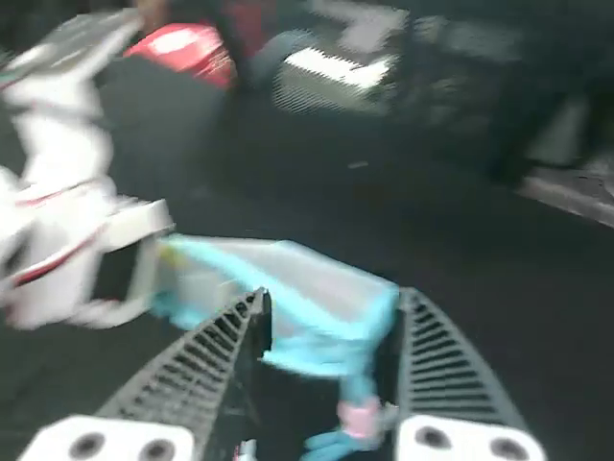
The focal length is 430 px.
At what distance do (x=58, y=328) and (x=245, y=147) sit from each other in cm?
25.7

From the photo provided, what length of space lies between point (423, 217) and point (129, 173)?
12.33 inches

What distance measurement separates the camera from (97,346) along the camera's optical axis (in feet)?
1.134

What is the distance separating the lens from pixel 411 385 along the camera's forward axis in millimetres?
88

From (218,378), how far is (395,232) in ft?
1.073

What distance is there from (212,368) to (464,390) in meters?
0.053

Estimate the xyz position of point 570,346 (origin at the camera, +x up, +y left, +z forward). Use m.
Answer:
(-0.088, -0.194, 0.330)

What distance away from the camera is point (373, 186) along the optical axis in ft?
1.453

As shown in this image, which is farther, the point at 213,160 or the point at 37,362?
the point at 213,160

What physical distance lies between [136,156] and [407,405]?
18.72 inches

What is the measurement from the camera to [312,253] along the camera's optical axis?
39.3 cm

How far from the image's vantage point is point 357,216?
0.418 m

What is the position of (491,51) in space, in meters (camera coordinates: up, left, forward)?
(0.171, -0.168, 0.413)

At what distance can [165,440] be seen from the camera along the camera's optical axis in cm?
7.3

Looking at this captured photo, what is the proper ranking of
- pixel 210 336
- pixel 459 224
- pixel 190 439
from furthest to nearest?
pixel 459 224, pixel 210 336, pixel 190 439

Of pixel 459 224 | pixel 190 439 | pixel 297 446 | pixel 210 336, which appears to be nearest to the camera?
pixel 190 439

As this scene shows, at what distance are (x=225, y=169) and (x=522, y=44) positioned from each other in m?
0.312

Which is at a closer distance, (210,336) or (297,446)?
(210,336)

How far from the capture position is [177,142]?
0.501m

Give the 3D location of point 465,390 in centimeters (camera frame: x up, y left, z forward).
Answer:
(-3.2, -3.0, 8.6)

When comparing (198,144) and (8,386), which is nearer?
(8,386)

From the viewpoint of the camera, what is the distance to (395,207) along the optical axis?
42.3cm

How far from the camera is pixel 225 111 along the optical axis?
0.537m
